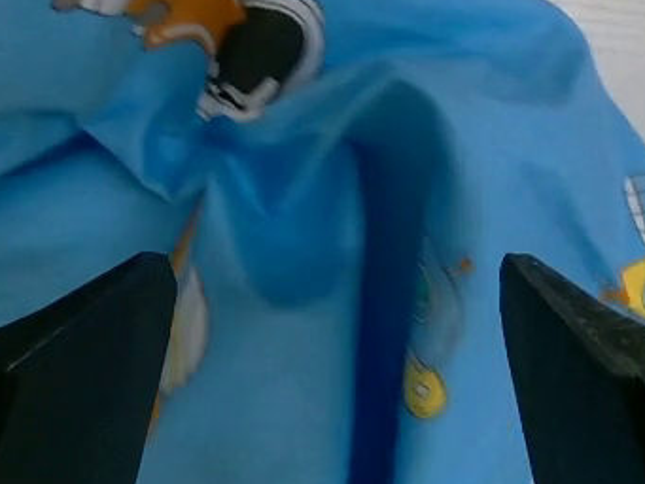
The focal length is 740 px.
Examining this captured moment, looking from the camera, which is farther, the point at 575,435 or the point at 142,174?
the point at 142,174

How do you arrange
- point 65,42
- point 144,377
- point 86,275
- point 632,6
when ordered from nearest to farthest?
point 144,377, point 65,42, point 86,275, point 632,6

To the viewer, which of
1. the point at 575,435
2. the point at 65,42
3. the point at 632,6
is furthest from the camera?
the point at 632,6

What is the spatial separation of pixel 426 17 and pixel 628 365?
0.125 meters

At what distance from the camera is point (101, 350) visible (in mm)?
113

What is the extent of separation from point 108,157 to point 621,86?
0.527 feet

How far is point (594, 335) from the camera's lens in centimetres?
9.7

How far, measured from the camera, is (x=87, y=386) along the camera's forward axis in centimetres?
10.8

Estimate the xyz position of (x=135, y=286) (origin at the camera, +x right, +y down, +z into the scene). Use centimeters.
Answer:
(-3.2, 0.7, 12.9)

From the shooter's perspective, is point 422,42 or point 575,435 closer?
point 575,435

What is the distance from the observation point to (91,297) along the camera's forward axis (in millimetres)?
118

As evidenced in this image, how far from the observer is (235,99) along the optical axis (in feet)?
0.623

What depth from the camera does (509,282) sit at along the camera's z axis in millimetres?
139

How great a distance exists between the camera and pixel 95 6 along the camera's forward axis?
175 mm

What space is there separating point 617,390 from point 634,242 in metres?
0.156

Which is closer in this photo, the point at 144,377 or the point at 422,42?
the point at 144,377

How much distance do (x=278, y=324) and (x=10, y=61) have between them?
0.093 metres

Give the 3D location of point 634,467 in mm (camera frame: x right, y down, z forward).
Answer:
(33, 24, 77)

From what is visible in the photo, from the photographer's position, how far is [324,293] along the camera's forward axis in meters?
0.201

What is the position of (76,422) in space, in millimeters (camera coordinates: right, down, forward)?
(-33, 24, 104)

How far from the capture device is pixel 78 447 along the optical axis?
105 mm
